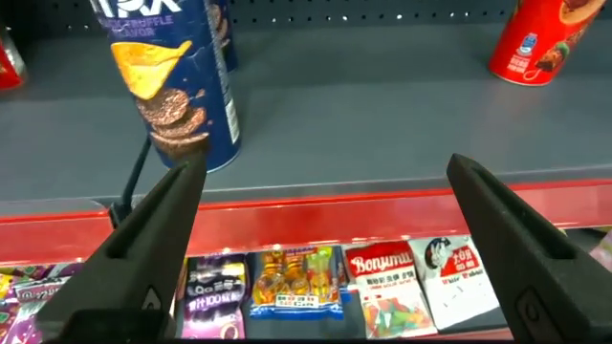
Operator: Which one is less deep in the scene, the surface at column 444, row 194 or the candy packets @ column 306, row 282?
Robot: the surface at column 444, row 194
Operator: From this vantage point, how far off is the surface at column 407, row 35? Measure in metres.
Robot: about 0.41 metres
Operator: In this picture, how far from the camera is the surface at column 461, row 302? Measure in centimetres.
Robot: about 56 centimetres
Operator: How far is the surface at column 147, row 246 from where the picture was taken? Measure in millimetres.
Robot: about 80 millimetres
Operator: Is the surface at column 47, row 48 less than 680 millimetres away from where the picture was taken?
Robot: yes
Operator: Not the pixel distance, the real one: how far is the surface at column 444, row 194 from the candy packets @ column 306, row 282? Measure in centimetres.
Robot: about 39 centimetres
